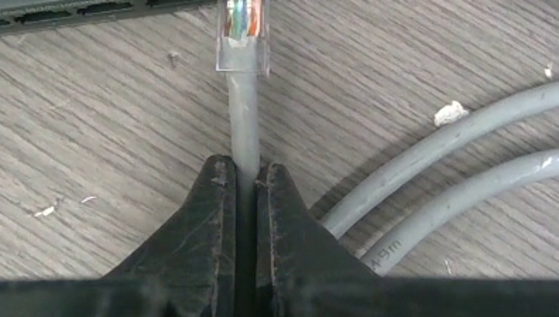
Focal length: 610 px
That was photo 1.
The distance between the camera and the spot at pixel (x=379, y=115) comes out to 15 centimetres.
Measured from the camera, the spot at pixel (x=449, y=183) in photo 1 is 16 centimetres away.
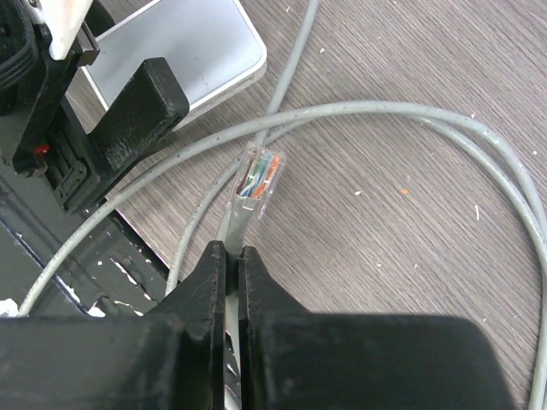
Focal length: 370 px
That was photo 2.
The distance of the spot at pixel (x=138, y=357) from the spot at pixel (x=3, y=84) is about 14 centimetres.
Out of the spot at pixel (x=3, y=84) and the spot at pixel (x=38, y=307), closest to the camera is the spot at pixel (x=3, y=84).
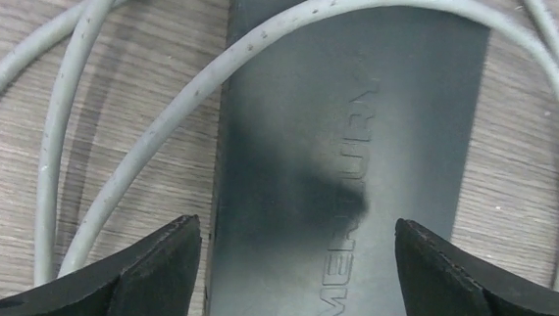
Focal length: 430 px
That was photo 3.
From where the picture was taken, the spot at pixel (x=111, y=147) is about 16 centimetres away.
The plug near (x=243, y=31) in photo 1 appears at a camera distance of 13 centimetres.
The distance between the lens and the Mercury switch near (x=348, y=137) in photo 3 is 16 centimetres.
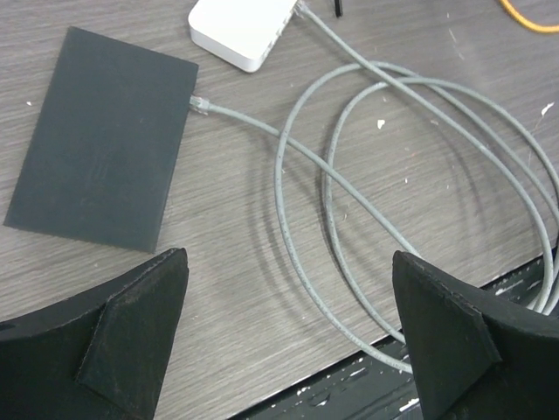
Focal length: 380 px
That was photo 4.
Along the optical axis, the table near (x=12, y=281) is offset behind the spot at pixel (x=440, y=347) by 18 centimetres.
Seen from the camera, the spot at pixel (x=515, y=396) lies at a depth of 6 centimetres.
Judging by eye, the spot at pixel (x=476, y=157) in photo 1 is 16 centimetres from the camera.
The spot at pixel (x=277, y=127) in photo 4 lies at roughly 35 centimetres from the camera.
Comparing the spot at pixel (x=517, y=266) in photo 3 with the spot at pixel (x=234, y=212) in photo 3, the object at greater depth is the spot at pixel (x=517, y=266) in photo 3.
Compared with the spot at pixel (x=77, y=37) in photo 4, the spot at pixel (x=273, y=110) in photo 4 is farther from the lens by 6 centimetres.
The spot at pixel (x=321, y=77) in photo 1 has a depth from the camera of 15 centimetres.
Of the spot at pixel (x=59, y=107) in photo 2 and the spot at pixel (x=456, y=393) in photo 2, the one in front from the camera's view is the spot at pixel (x=456, y=393) in photo 2.
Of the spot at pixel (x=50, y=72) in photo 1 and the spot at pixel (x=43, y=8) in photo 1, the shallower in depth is the spot at pixel (x=43, y=8) in photo 1.
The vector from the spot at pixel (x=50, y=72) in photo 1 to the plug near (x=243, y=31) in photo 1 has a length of 5 centimetres.
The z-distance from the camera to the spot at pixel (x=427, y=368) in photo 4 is 11 centimetres.
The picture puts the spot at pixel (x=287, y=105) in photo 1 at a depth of 15 centimetres.
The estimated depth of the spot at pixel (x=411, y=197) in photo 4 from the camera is 37 centimetres.
